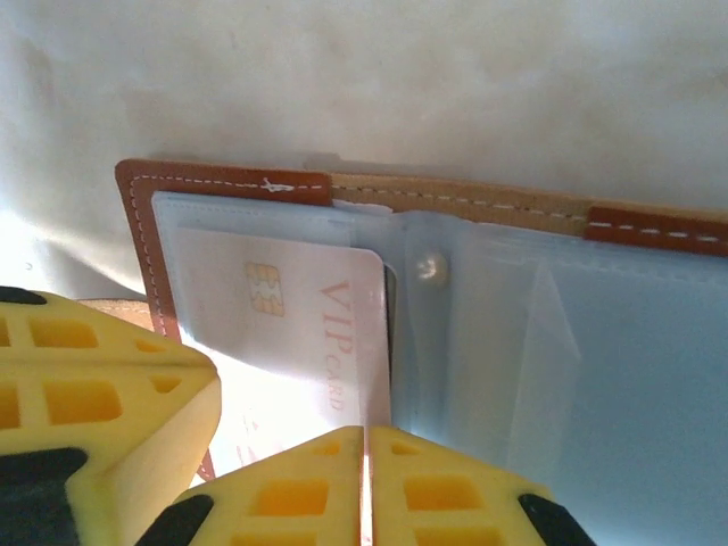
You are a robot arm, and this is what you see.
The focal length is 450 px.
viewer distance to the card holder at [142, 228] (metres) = 0.11
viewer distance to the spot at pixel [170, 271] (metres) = 0.11
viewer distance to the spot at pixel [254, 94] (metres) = 0.09
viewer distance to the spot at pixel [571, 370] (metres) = 0.07
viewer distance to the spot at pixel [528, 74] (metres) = 0.07
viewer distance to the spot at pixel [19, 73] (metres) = 0.11
